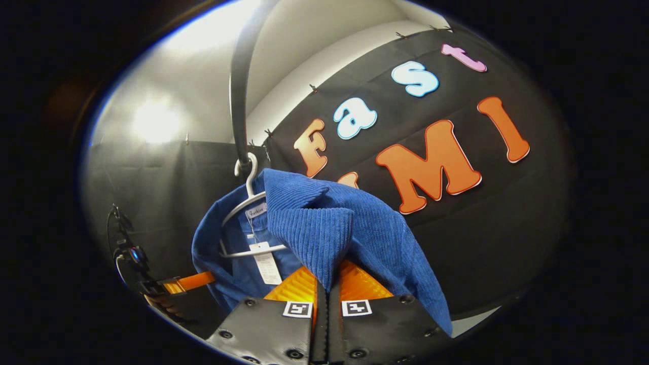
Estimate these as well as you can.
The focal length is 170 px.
In camera coordinates, the rail @ (238, 91) has a depth of 116 mm.
The camera depth at the point at (264, 153) is 1275 mm.
For the point at (238, 197) versus the point at (457, 143), closer to the camera is the point at (238, 197).
The camera's distance to the point at (452, 186) comes out to 482 mm.
Relative to the camera, the point at (411, 261) sits at a depth of 128 mm.
A string stretched from the rail @ (238, 91) to the point at (264, 153) would measure 1251 mm.
Measured from the camera, the point at (360, 173) is 732 mm away.
